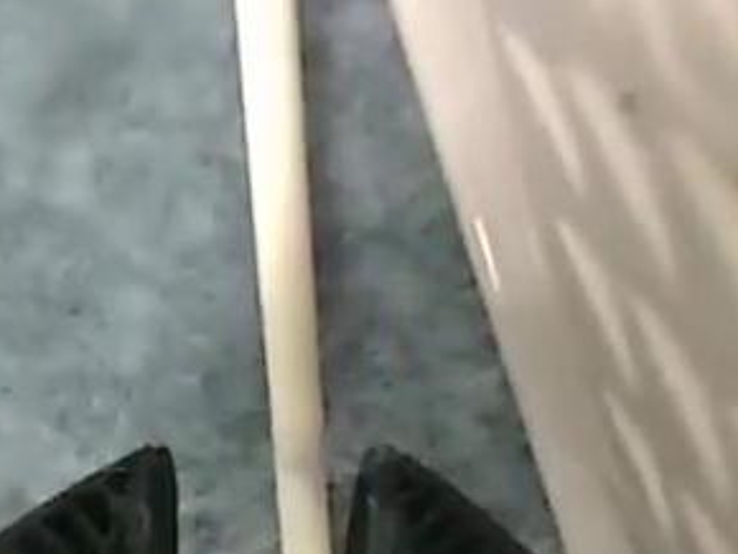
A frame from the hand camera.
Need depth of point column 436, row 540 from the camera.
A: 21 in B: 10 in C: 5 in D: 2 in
C: 5 in
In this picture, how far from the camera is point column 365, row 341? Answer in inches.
5 in.
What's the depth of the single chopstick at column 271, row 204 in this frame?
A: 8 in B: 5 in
B: 5 in
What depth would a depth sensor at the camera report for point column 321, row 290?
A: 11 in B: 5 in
B: 5 in
